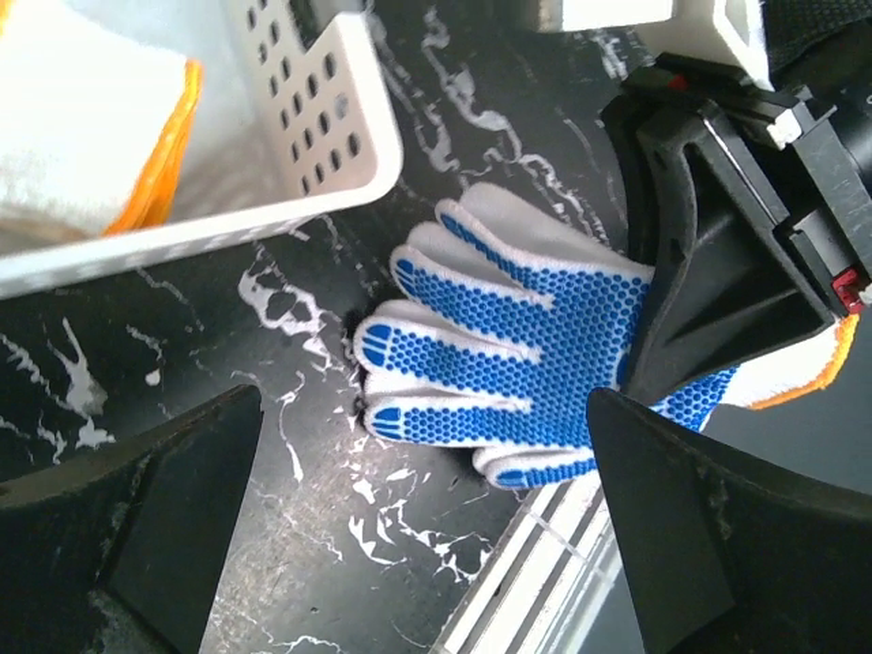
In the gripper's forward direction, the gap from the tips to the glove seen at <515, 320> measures 3 inches.
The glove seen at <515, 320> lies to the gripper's right.
